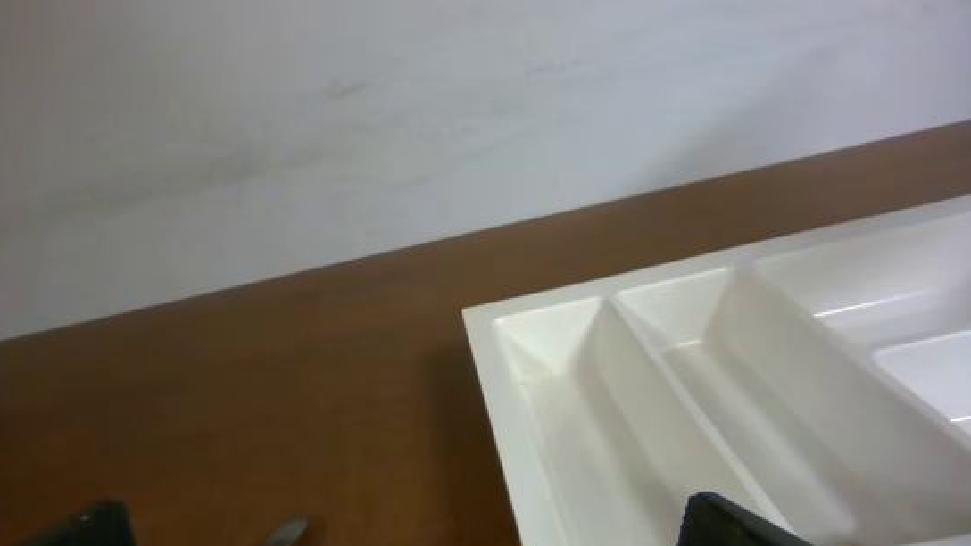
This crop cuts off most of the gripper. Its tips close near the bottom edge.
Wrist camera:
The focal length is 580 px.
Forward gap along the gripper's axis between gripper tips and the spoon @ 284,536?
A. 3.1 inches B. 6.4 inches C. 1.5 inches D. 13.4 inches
B
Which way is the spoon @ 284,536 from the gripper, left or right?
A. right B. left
B
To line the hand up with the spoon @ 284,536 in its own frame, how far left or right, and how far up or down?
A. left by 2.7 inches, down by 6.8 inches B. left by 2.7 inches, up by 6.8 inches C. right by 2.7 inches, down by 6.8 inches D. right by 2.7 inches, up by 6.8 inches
A
